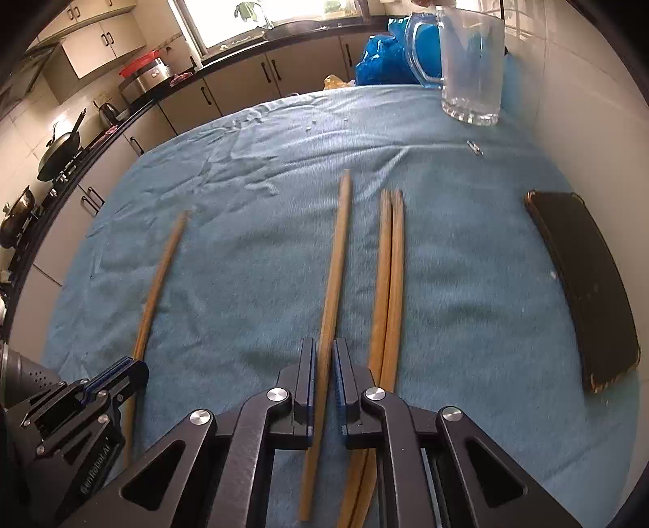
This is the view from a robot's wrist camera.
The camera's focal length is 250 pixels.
Operator: In terms of distance from the camera, does the surface at x=332, y=388 exceed the worktop at x=251, y=260?
Robot: no
Operator: Based on this photo, what's the distance between the worktop at x=251, y=260 and the surface at x=357, y=87? Round it.
Robot: 34 cm
Operator: Can you see whether the surface at x=237, y=356 or the surface at x=321, y=415 is farther from the camera?
Robot: the surface at x=237, y=356
